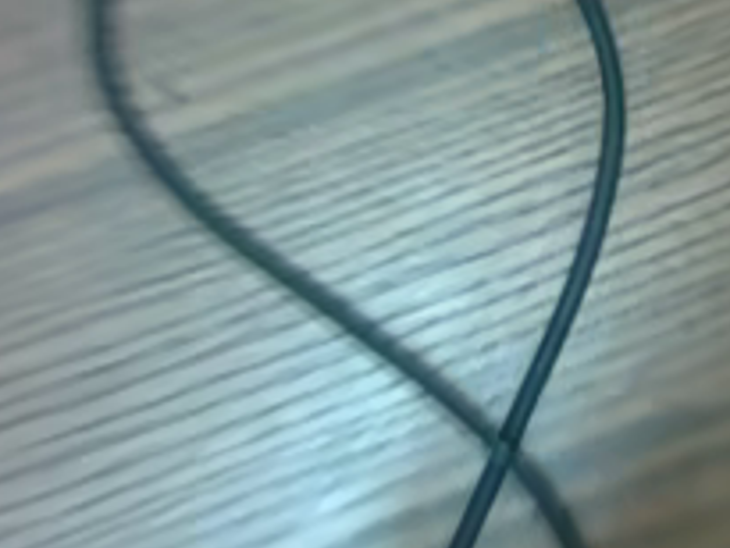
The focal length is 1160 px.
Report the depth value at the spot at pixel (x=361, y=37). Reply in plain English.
Depth: 0.245 meters.
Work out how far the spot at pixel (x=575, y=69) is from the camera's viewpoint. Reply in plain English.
About 0.236 meters from the camera.
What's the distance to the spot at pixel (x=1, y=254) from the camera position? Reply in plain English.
It's about 0.253 meters away.
